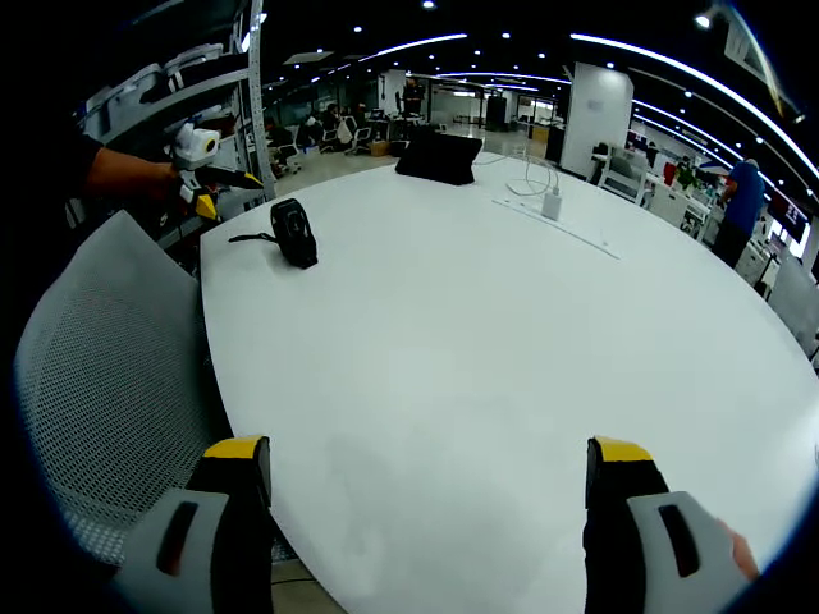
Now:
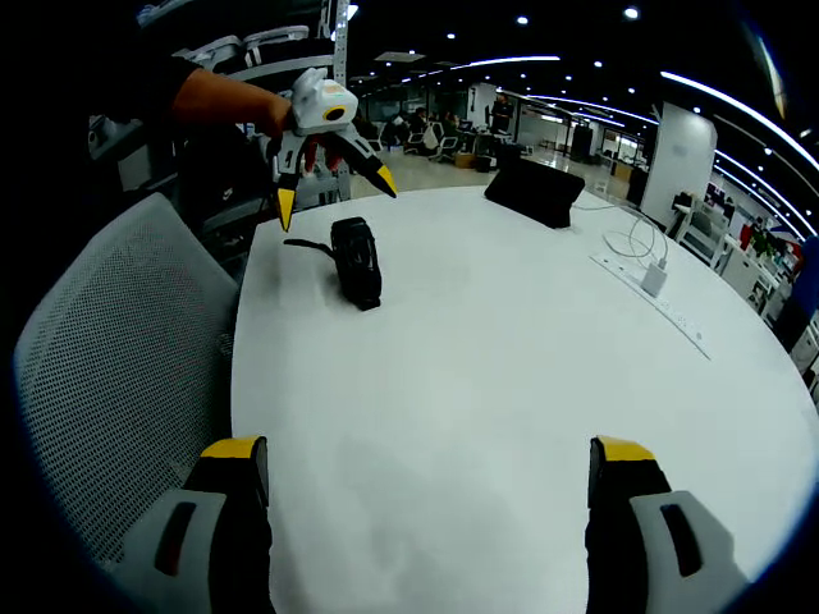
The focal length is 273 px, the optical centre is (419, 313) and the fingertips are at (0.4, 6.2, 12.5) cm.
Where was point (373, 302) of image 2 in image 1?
[312, 260]
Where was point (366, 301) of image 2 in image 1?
[306, 260]
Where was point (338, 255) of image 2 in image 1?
[279, 228]
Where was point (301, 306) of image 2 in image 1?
[254, 279]
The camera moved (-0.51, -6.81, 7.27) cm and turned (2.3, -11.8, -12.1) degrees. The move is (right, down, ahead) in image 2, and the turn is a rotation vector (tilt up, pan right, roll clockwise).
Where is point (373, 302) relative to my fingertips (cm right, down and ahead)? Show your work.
Same point in image 1: (312, 260)
Lens distortion: too large to triangulate
Depth ~ 30.7 cm
Right of the camera = (x - centre x) * depth / focal length = (373 - 419) * 30.7 / 273 = -5.2 cm
Down from the camera = (y - centre y) * depth / focal length = (302 - 313) * 30.7 / 273 = -1.2 cm
From the fingertips = (right, down, depth) - fingertips = (-5.2, -1.2, 30.7) - (0.4, 6.2, 12.5) = (-5.6, -7.4, 18.2) cm
Would closing now pinch that exact spot? no
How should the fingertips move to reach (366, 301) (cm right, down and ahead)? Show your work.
Same point in image 1: (306, 260)
Lens distortion: too large to triangulate
Depth ~ 30.2 cm
Right of the camera ~ -6.0 cm
Down from the camera ~ -1.4 cm
From the fingertips = (right, down, depth) - fingertips = (-6.0, -1.4, 30.2) - (0.4, 6.2, 12.5) = (-6.4, -7.6, 17.7) cm
Would closing now pinch that exact spot? no
